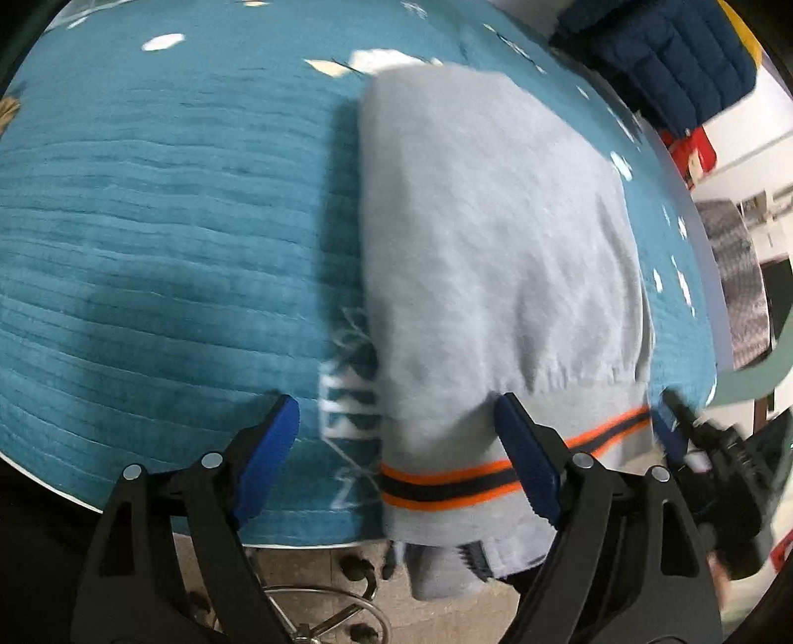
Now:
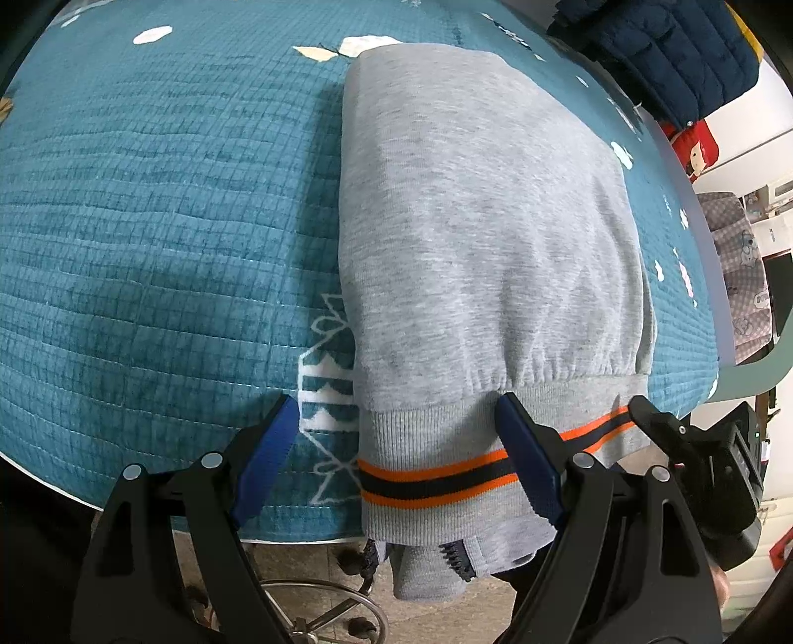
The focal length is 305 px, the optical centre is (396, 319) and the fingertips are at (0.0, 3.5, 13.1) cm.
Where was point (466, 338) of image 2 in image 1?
[484, 351]
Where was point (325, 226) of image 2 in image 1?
[346, 243]
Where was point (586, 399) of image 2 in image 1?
[592, 406]
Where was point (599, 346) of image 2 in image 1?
[604, 356]
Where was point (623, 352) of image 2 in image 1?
[624, 362]
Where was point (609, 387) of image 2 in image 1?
[612, 395]
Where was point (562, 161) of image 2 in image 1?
[569, 182]
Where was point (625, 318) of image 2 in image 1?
[626, 330]
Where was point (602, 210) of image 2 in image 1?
[604, 228]
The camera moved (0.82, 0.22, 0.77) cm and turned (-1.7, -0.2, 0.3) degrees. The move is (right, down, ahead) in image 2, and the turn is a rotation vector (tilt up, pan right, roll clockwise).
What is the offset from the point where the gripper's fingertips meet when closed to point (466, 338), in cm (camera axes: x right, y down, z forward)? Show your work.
Same point in image 1: (484, 351)
Lens distortion: too large to triangulate
Depth ≈ 10.8 cm
Right of the camera = (x - centre x) × depth / focal length = (466 - 396) × 10.8 / 305 = 2.5 cm
Down from the camera = (y - centre y) × depth / focal length = (338 - 319) × 10.8 / 305 = 0.7 cm
Offset = (right, down, depth) - fingertips = (2.5, 0.7, 10.8) - (0.0, 3.5, 13.1) = (2.5, -2.8, -2.3) cm
Between the fingers? no
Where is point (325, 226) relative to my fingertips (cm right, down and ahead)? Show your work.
Same point in image 1: (346, 243)
Lens distortion: too large to triangulate
Depth ≈ 13.6 cm
Right of the camera ≈ -3.3 cm
Down from the camera ≈ -4.4 cm
Offset = (right, down, depth) - fingertips = (-3.3, -4.4, 13.6) - (0.0, 3.5, 13.1) = (-3.3, -7.9, 0.5) cm
Between the fingers? no
